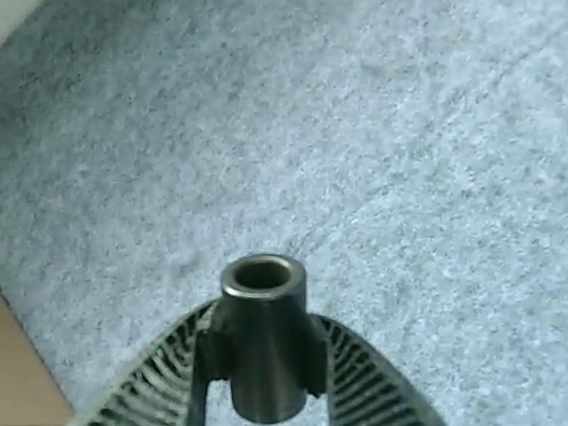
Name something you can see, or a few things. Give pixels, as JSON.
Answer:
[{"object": "black sleeve", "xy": [263, 291]}]

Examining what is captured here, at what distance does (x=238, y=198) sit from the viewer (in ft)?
0.81

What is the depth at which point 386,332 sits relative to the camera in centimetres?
19.4

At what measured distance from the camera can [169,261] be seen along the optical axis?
25.0 centimetres

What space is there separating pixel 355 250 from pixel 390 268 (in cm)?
1.7

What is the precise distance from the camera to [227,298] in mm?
107

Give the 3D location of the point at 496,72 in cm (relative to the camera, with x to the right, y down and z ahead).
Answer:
(9.0, -5.9, 21.6)

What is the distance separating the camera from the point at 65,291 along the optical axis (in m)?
0.27

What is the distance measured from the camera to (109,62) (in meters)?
0.33

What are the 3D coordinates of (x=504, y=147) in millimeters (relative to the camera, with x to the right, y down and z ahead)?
(88, -26, 202)

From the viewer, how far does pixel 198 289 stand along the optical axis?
0.775 ft

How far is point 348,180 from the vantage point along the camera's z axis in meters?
0.23

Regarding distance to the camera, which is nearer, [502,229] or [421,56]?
[502,229]

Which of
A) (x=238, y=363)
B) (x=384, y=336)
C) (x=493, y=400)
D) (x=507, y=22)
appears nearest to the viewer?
(x=238, y=363)

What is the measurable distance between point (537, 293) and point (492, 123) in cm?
7.1

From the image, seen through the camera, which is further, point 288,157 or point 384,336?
point 288,157

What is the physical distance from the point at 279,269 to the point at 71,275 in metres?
0.19

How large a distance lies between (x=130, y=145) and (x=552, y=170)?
0.701 ft
